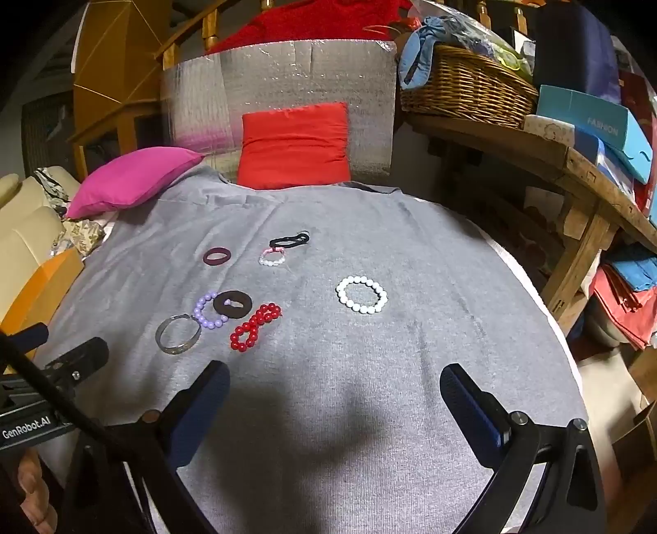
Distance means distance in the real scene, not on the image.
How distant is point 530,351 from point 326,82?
1.04m

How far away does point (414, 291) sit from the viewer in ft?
1.07

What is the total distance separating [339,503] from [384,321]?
0.656ft

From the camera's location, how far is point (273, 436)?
180 mm

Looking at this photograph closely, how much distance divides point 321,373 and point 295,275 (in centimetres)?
15.9

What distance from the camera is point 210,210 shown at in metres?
0.57

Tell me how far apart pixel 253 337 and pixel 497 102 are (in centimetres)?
74.7

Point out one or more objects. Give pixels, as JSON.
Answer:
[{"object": "wicker basket", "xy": [464, 86]}, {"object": "white bracelet", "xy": [361, 295]}]

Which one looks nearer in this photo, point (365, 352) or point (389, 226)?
point (365, 352)

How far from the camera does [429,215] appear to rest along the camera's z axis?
52.9 cm

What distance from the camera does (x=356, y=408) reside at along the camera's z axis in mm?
203

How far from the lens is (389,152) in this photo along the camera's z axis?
90.4cm

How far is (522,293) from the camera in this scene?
335 millimetres

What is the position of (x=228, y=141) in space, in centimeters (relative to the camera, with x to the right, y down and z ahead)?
(-44.7, -63.3, 87.7)

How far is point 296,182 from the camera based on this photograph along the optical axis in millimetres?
768

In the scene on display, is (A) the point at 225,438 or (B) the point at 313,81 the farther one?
(B) the point at 313,81

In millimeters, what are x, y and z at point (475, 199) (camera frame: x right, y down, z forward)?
(580, -364, 859)

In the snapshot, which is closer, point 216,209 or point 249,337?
point 249,337
